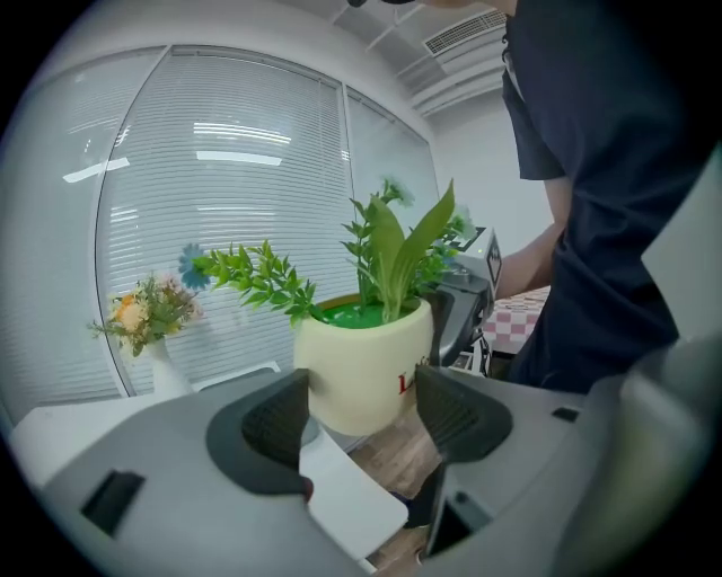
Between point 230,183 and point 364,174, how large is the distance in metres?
0.649

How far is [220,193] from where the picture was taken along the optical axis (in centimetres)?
42.4

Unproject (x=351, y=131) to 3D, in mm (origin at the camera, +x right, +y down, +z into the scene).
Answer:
(-57, -871, 731)

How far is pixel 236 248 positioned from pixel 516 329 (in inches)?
51.75

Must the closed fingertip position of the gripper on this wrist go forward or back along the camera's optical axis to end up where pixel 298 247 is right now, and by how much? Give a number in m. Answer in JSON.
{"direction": "forward", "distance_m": 0.506}

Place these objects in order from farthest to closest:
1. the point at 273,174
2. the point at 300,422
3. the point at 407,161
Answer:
the point at 407,161
the point at 273,174
the point at 300,422

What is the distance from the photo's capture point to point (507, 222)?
111.0 cm

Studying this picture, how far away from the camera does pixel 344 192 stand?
0.739 metres

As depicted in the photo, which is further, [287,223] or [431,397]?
[287,223]

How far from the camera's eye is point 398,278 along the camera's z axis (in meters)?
0.097

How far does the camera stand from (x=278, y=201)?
0.554 metres

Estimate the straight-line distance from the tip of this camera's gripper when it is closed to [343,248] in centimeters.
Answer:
68.6

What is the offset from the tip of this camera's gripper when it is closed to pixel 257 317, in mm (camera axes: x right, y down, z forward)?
(-367, 44, 418)

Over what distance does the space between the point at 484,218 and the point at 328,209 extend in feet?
4.373

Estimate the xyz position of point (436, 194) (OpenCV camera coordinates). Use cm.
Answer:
(66.2, -85.0, 133.0)

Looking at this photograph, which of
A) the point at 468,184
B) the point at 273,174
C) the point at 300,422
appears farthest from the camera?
the point at 468,184

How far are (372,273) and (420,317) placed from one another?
1.46 inches

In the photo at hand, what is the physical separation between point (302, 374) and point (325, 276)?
63.0cm

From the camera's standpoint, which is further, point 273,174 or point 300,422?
point 273,174

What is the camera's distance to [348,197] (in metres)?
0.753

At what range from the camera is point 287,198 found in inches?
22.61

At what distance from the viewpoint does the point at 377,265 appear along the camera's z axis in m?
0.098

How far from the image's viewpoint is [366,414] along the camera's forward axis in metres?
0.082

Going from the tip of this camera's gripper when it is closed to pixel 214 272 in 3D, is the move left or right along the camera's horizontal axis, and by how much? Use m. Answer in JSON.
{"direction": "left", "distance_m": 0.087}

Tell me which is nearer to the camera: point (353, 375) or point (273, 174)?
point (353, 375)

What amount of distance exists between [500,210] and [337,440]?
196.1cm

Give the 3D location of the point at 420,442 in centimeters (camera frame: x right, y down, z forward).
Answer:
(33.9, 89.3, 75.7)
